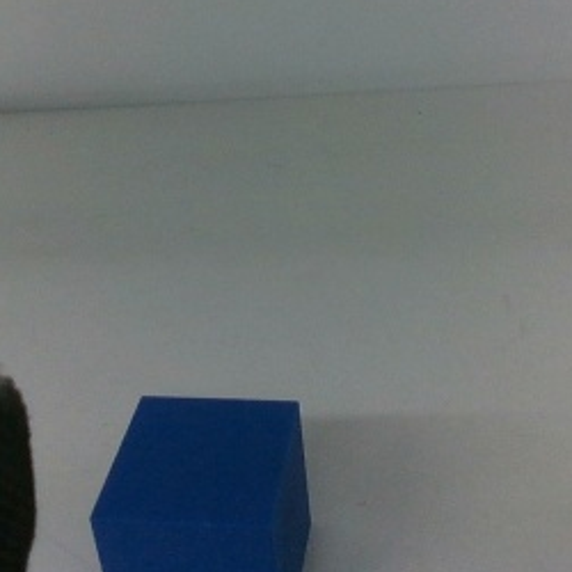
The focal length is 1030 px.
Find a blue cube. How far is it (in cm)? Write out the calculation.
Pixel: (204, 490)
Opposite edges: (101, 494), (307, 494)
Apparent size = 307 - 101 = 206 px
Real size: about 6.2 cm
Distance = focal length * real size / apparent size = 1030 * 6.2 / 206 = 31.0 cm
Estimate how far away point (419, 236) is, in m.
0.480
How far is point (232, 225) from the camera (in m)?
0.505
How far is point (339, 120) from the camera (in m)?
0.600
